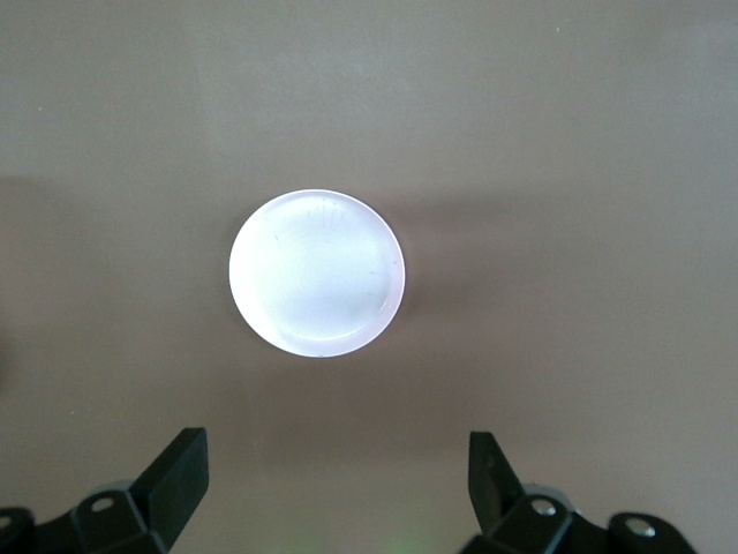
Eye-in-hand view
the plate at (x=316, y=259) left/right from fingers (inches): left 1.8
the plate depth along approach from the fingertips (inches): 12.9
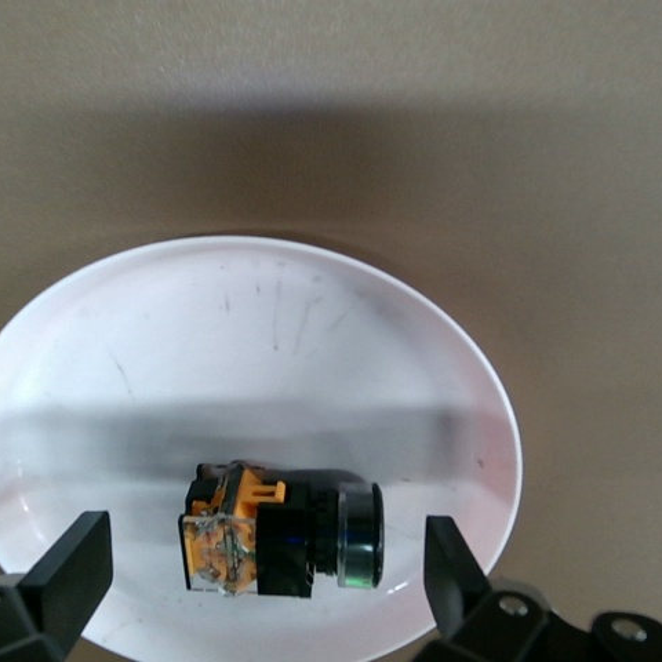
the plate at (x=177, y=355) left/right from fingers (inches): left 1.3
the plate depth along approach from the fingertips (inches): 0.7
